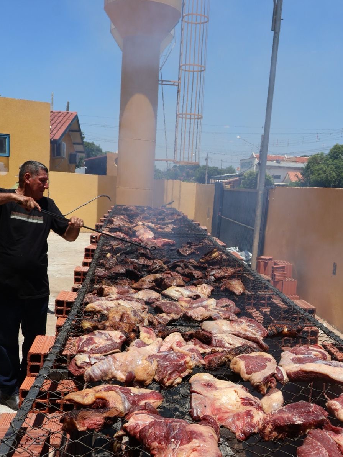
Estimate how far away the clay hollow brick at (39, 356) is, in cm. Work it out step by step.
Opposite edges: (47, 335), (27, 376)
Actual size ≈ 34.9 cm
Size in pixels = √((47 - 27)² + (376 - 335)²) = 46 px
Focal length ≈ 420 px
Depth = focal length · actual size / size in pixels = 420 · 34.9 / 46 = 318.7 cm
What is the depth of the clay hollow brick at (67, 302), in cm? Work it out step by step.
Opposite edges: (69, 291), (57, 317)
Actual size ≈ 30.7 cm
Size in pixels = √((69 - 57)² + (317 - 291)²) = 29 px
Depth = focal length · actual size / size in pixels = 420 · 30.7 / 29 = 444.6 cm
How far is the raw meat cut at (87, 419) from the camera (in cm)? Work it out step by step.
Opposite edges: (60, 418), (123, 415)
Actual size ≈ 37.1 cm
Size in pixels = √((123 - 60)² + (418 - 415)²) = 63 px
Depth = focal length · actual size / size in pixels = 420 · 37.1 / 63 = 247.3 cm
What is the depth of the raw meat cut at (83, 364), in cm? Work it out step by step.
Opposite edges: (73, 375), (101, 354)
Actual size ≈ 25.6 cm
Size in pixels = √((101 - 73)² + (375 - 354)²) = 35 px
Depth = focal length · actual size / size in pixels = 420 · 25.6 / 35 = 307.2 cm
